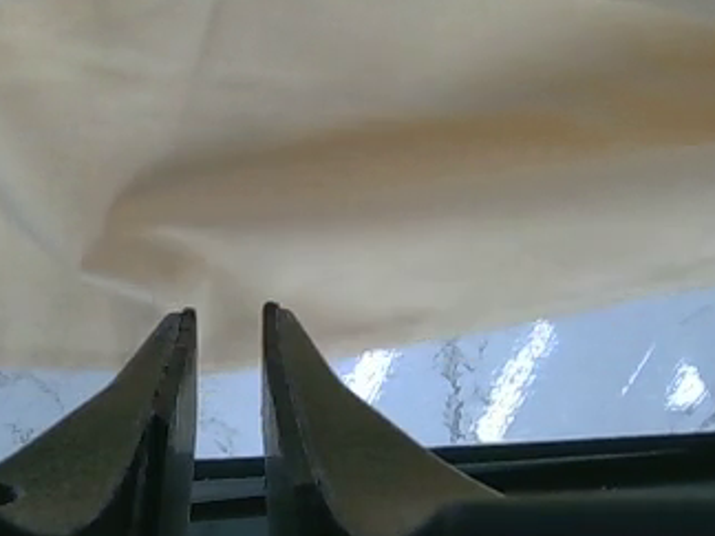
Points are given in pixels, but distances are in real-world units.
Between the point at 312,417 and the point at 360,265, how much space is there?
0.656 ft

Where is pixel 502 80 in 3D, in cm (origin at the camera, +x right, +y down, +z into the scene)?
(4.3, -5.7, 26.7)

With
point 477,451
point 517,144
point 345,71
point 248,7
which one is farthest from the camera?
point 477,451

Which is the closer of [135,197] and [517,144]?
[135,197]

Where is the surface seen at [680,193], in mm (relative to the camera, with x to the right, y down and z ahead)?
(112, -27, 321)

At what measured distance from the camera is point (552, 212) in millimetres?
309

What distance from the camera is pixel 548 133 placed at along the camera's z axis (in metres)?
0.286

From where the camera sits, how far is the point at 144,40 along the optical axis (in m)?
0.220

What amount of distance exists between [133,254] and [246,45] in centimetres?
7.5

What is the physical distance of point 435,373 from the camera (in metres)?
0.357

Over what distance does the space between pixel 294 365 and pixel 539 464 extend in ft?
1.102

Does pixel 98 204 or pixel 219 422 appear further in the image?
pixel 219 422

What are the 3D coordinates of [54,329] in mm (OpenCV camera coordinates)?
(-99, 20, 273)

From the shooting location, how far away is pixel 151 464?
8.5cm

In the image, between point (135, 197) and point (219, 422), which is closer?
point (135, 197)

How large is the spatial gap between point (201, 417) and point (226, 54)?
15.4 cm

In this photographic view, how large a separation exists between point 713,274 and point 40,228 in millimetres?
264

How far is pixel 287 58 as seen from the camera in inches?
9.35

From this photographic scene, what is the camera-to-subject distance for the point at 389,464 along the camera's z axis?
3.38 inches

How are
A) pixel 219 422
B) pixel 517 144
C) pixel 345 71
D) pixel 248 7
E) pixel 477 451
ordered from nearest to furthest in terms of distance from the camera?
1. pixel 248 7
2. pixel 345 71
3. pixel 517 144
4. pixel 219 422
5. pixel 477 451

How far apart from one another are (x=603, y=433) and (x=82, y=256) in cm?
27.5

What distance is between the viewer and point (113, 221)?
0.252m

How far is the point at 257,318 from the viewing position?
30.1 centimetres
